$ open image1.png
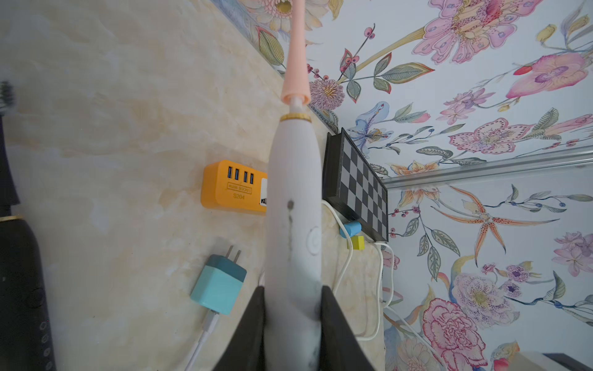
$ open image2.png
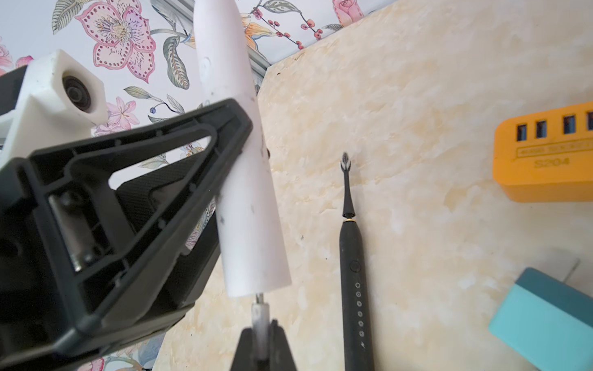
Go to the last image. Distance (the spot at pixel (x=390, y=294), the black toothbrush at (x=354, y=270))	34 mm
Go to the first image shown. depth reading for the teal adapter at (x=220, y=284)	208 mm
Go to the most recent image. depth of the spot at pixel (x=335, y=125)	392 mm
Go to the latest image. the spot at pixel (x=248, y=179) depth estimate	92 mm
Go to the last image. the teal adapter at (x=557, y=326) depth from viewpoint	161 mm
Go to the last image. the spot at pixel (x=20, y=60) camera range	424 mm
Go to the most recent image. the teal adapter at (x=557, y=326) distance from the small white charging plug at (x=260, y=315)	169 mm
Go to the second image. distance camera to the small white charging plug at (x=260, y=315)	84 mm
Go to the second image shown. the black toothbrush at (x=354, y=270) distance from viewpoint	265 mm
